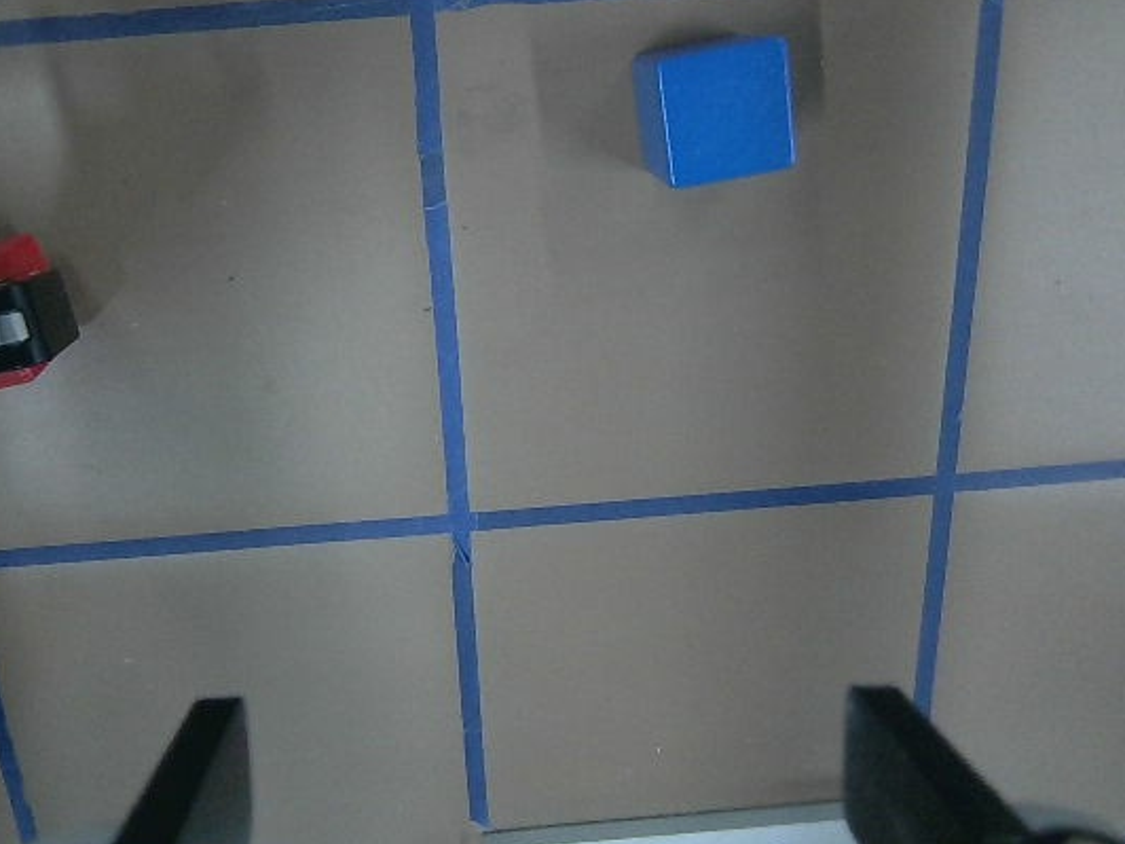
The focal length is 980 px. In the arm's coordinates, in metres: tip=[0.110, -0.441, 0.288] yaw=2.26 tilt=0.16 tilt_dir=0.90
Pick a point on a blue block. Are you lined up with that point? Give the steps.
Blue block: pixel (713, 100)
Spot straight below the gripper: (475, 325)
Gap right in the image ≈ 0.089 m
Gap up in the image ≈ 0.095 m
Image right, in the arm's axes = (cos(yaw), sin(yaw)) = (cos(2.26), sin(2.26)) = (-0.636, 0.772)
Image up, in the arm's axes = (-sin(yaw), cos(yaw)) = (-0.772, -0.636)
Move = gap right * image right + gap up * image up = 0.089 * (-0.636, 0.772) + 0.095 * (-0.772, -0.636) = (-0.130, 0.008) m
Target = tip + move = (0.110, -0.441) + (-0.130, 0.008) = (-0.020, -0.433) m
Distance to move = sqrt((-0.130)^2 + 0.008^2) = 0.130 m
Lined up (within 0.02 m)? 0.130 >= 0.02, so no
